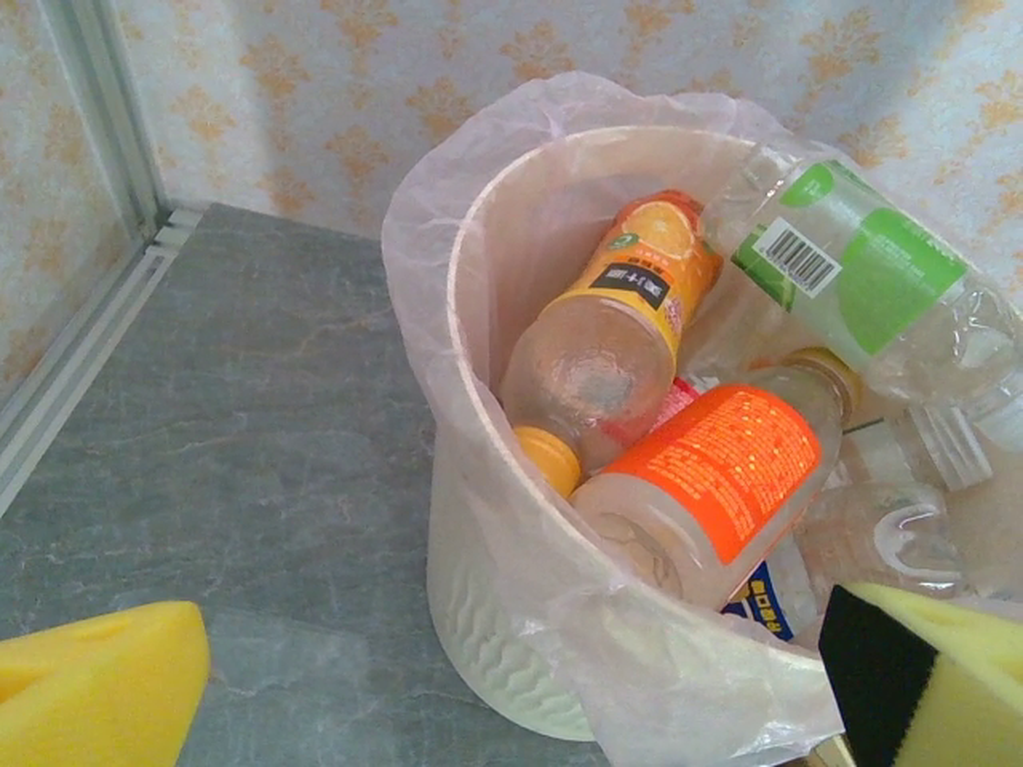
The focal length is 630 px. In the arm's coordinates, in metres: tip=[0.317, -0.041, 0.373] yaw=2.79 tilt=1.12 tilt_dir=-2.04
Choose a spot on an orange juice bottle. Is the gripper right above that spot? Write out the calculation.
Orange juice bottle: pixel (617, 336)
Where the gripper would land: below the image
Gap right in the image: about 0.061 m
Gap up in the image: about 0.136 m
Image right, in the arm's axes = (cos(yaw), sin(yaw)) = (cos(2.79), sin(2.79)) = (-0.939, 0.344)
Image up, in the arm's axes = (-sin(yaw), cos(yaw)) = (-0.344, -0.939)
Move = gap right * image right + gap up * image up = 0.061 * (-0.939, 0.344) + 0.136 * (-0.344, -0.939) = (-0.104, -0.107) m
Target = tip + move = (0.317, -0.041) + (-0.104, -0.107) = (0.213, -0.148) m
Length of the move = sqrt((-0.104)^2 + (-0.107)^2) = 0.149 m
Lined up (within 0.02 m)? 0.149 >= 0.02, so no
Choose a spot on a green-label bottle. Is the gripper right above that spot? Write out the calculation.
Green-label bottle: pixel (863, 264)
Where the gripper would land: below the image
Gap right in the image: about 0.154 m
Gap up in the image: about 0.161 m
Image right, in the arm's axes = (cos(yaw), sin(yaw)) = (cos(2.79), sin(2.79)) = (-0.939, 0.344)
Image up, in the arm's axes = (-sin(yaw), cos(yaw)) = (-0.344, -0.939)
Move = gap right * image right + gap up * image up = 0.154 * (-0.939, 0.344) + 0.161 * (-0.344, -0.939) = (-0.200, -0.098) m
Target = tip + move = (0.317, -0.041) + (-0.200, -0.098) = (0.117, -0.139) m
Length of the move = sqrt((-0.200)^2 + (-0.098)^2) = 0.223 m
Lined up (within 0.02 m)? 0.223 >= 0.02, so no
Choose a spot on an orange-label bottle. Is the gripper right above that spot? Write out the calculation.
Orange-label bottle: pixel (720, 470)
Where the gripper would land: below the image
Gap right in the image: about 0.084 m
Gap up in the image: about 0.072 m
Image right, in the arm's axes = (cos(yaw), sin(yaw)) = (cos(2.79), sin(2.79)) = (-0.939, 0.344)
Image up, in the arm's axes = (-sin(yaw), cos(yaw)) = (-0.344, -0.939)
Move = gap right * image right + gap up * image up = 0.084 * (-0.939, 0.344) + 0.072 * (-0.344, -0.939) = (-0.104, -0.039) m
Target = tip + move = (0.317, -0.041) + (-0.104, -0.039) = (0.213, -0.080) m
Length of the move = sqrt((-0.104)^2 + (-0.039)^2) = 0.111 m
Lined up (within 0.02 m)? 0.111 >= 0.02, so no
